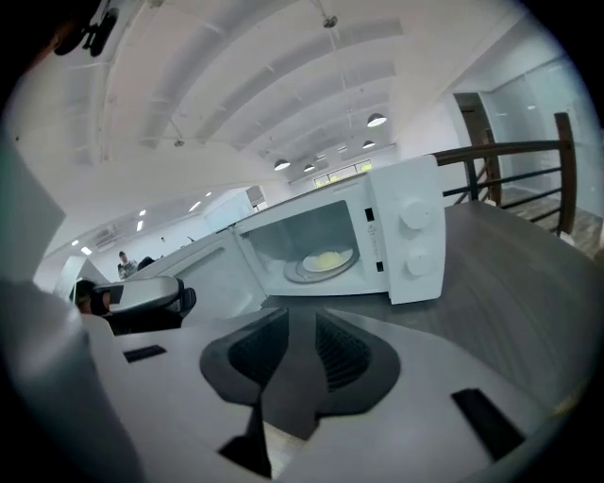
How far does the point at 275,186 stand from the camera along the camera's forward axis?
582.7 cm

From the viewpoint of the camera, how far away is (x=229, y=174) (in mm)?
4129

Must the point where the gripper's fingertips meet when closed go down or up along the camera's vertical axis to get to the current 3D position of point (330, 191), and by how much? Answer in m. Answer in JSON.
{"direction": "up", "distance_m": 0.139}

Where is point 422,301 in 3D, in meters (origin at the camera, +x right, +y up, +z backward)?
(0.249, -0.126, -0.228)

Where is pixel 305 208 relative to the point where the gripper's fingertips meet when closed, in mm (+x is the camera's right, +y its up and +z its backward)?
(15, 113, -166)

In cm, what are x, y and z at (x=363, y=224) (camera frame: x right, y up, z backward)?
(11.3, 2.7, -24.3)

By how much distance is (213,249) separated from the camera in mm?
315

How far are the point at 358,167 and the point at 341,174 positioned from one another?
2.723 ft

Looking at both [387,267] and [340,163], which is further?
[340,163]

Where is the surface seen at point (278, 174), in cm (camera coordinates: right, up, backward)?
(-96.0, 283.5, -589.9)

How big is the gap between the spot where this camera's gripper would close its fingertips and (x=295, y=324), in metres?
0.25

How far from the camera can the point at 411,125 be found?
10.172ft

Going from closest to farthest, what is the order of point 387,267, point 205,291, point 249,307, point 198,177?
point 387,267 → point 205,291 → point 249,307 → point 198,177

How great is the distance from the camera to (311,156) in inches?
229.00

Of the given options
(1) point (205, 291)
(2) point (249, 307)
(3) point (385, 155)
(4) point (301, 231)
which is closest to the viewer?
(1) point (205, 291)

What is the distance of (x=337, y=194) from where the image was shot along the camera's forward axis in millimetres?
239

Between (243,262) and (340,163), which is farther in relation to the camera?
(340,163)

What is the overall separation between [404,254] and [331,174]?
684.7 centimetres

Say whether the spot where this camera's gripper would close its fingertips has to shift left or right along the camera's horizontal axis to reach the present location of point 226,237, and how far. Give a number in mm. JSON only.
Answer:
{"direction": "left", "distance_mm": 188}

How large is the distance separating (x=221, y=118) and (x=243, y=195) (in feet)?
10.10

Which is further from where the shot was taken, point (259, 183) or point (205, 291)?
point (259, 183)

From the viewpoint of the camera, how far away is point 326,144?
5.22 m

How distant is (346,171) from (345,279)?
22.138 ft

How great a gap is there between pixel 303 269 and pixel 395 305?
10.81 inches

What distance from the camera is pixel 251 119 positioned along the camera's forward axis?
10.309 feet

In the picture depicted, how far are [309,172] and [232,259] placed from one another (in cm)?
685.3

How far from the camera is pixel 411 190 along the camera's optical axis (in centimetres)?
16.2
